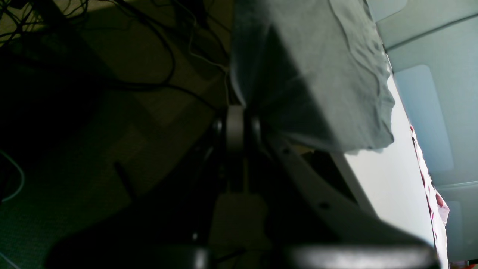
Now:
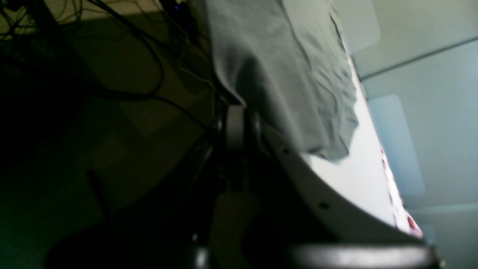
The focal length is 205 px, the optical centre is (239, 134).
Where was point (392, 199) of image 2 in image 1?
[424, 179]
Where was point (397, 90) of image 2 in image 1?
[428, 59]
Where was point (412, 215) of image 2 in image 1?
[440, 192]
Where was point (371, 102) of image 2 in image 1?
[397, 75]
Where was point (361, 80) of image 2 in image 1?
[386, 51]
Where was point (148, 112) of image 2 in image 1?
[163, 101]
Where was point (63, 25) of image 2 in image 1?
[71, 18]
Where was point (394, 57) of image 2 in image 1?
[426, 22]
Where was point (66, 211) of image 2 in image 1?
[96, 203]
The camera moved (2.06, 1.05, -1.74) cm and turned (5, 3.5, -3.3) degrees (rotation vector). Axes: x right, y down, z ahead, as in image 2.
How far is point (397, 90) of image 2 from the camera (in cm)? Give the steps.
Match in image 1: (428, 59)
Lens distortion: small
Corrected for the turn = (428, 59) rotated by (-5, -3.5, 3.3) degrees = (405, 92)
Disparity in x = 405 − 397 = 8 px, too small to triangulate
Estimated depth ≈ 76.3 cm
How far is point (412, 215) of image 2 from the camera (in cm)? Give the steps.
Match in image 1: (440, 192)
Lens distortion: small
Corrected for the turn = (440, 192) rotated by (-5, -3.5, 3.3) degrees = (418, 219)
Disparity in x = 418 − 412 = 6 px, too small to triangulate
Estimated depth ≈ 99.8 cm
